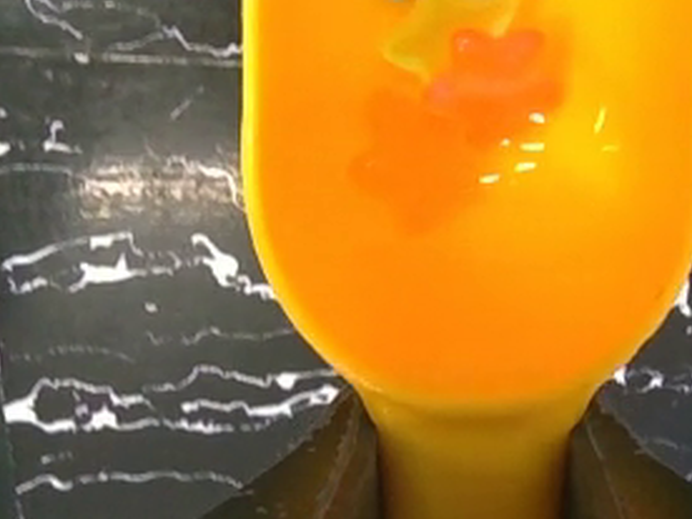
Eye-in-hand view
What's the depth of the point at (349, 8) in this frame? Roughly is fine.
12 cm.
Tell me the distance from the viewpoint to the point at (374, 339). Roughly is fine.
12 cm.
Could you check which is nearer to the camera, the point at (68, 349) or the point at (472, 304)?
The point at (472, 304).
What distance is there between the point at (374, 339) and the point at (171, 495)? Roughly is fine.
3 cm.
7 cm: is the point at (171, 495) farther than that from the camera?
Yes.
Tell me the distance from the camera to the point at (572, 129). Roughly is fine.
12 cm.
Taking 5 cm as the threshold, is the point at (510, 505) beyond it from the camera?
Yes.
